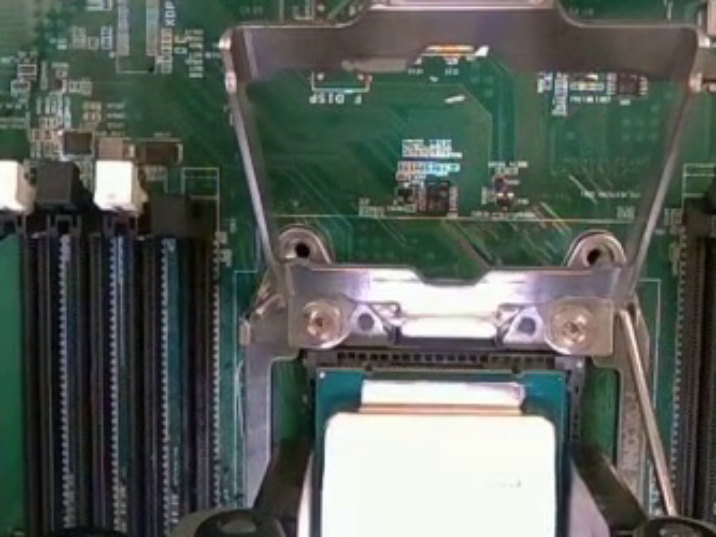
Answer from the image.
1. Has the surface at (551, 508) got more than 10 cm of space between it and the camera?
Yes
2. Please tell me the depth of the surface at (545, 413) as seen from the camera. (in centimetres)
15.6
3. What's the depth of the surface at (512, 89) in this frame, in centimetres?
15.7
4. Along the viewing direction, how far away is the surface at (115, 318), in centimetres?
16.5
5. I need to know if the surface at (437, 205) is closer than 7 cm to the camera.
No
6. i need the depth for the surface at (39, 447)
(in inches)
6.6
